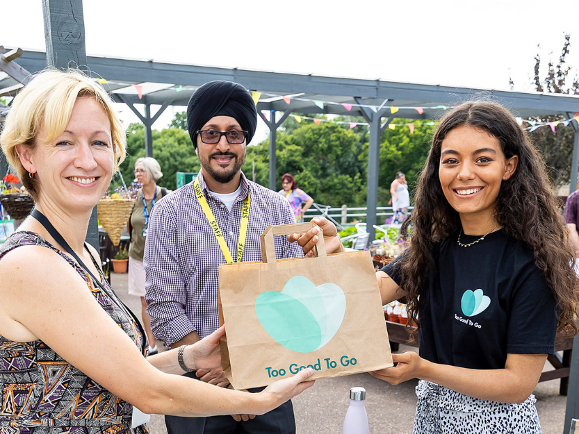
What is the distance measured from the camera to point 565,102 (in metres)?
11.8

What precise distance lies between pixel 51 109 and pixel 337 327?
35.4 inches

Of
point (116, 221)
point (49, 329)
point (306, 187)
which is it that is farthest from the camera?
point (306, 187)

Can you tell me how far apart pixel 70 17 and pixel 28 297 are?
1.20m

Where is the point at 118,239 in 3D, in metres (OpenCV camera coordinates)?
(-1.92, 0.25, 5.44)

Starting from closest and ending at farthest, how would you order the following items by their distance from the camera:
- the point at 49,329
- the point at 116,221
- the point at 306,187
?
the point at 49,329 < the point at 116,221 < the point at 306,187

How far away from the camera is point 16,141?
3.81 feet

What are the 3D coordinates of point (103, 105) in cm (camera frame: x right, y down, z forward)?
(-48, -29, 126)

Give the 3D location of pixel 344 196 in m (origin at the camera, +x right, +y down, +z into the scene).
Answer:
(3.26, -1.20, 29.10)

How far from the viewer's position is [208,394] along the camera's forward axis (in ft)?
3.77

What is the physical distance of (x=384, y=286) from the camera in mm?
1733

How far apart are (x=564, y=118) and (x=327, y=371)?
1401 centimetres

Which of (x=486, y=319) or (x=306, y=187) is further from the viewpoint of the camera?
(x=306, y=187)

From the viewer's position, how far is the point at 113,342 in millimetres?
1053

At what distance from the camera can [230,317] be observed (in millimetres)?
1254

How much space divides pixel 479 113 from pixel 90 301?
119 centimetres

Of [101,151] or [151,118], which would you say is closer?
[101,151]

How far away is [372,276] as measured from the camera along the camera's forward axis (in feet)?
4.50

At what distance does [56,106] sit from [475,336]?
50.5 inches

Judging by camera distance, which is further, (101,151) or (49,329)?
(101,151)

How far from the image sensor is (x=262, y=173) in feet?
91.6

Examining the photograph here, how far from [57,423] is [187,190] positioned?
1177 millimetres

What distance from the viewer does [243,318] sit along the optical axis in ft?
4.15
